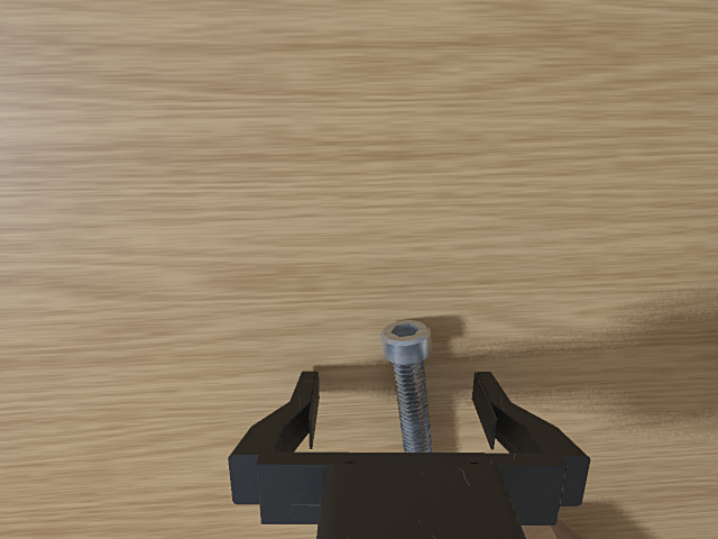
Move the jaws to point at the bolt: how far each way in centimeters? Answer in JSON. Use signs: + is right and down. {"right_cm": 0.5, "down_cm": -0.7}
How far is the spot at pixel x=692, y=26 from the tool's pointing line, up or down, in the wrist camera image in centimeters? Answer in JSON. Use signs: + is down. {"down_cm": -12.9}
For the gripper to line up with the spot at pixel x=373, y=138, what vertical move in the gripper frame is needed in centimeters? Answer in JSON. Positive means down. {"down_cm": -9.3}
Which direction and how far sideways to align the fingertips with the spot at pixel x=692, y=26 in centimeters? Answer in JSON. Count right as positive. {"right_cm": 9.6}
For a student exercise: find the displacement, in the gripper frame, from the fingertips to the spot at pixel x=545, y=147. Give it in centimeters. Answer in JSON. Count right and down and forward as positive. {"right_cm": 5.1, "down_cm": -9.0, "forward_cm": 1.0}
